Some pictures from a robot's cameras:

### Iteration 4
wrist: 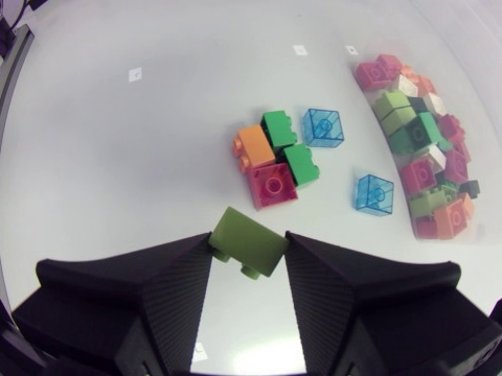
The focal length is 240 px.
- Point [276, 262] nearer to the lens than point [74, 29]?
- yes
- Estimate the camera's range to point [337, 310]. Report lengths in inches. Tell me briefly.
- Depth: 1.9 inches.
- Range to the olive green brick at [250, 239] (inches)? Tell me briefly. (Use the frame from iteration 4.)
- Roughly 4.0 inches from the viewpoint.
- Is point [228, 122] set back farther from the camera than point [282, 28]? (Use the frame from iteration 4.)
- no

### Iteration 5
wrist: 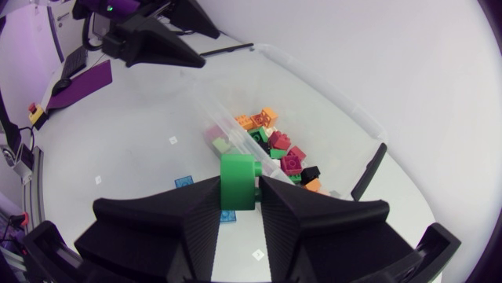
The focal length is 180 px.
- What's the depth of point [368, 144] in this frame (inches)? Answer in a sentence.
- I'd estimate 8.6 inches.
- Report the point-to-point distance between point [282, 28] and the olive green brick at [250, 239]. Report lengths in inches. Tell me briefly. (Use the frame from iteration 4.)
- Roughly 11.4 inches in a straight line.
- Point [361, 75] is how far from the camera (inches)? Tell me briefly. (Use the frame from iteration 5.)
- Maybe 16.2 inches.

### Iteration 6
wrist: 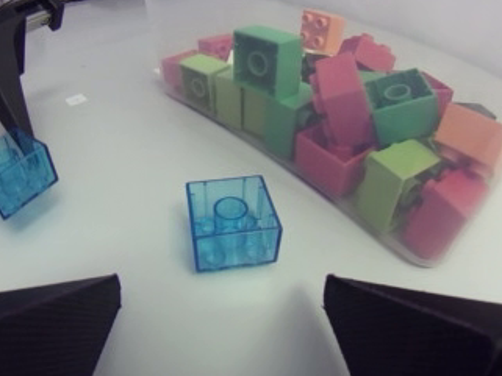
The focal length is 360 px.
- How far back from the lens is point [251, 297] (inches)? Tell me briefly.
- 5.0 inches or so.
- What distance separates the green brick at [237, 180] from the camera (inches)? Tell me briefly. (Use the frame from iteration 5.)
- Around 3.9 inches.

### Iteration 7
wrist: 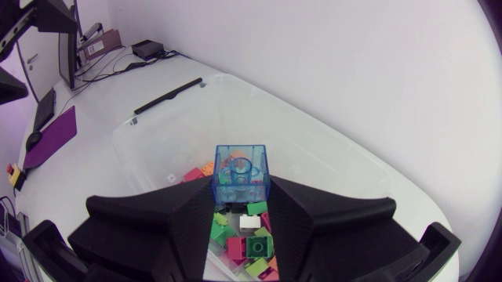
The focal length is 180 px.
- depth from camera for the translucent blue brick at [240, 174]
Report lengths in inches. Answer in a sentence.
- I'd estimate 4.0 inches.
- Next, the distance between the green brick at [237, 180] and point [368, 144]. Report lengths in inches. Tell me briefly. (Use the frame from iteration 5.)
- Around 8.8 inches, point to point.
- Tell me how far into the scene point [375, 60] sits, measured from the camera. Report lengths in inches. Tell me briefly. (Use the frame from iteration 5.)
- Roughly 14.0 inches.
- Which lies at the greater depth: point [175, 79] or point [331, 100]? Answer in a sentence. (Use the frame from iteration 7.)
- Point [175, 79] sits farther back.
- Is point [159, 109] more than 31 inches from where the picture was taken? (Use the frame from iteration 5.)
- no
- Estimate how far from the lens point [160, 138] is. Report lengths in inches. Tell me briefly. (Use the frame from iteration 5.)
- Maybe 14.3 inches.
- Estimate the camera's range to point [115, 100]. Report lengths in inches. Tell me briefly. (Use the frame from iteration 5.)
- About 16.9 inches.
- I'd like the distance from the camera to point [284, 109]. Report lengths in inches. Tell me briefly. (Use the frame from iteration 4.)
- Maybe 9.0 inches.
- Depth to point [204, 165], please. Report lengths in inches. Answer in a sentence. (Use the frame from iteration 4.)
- Point [204, 165] sits about 8.1 inches away.
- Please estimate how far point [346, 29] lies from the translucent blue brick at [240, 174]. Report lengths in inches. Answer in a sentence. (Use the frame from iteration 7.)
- They're about 15.5 inches apart.
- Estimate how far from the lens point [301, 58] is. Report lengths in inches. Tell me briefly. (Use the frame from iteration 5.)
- 21.8 inches or so.
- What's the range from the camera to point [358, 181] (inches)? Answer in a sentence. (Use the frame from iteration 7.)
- It's about 6.7 inches away.
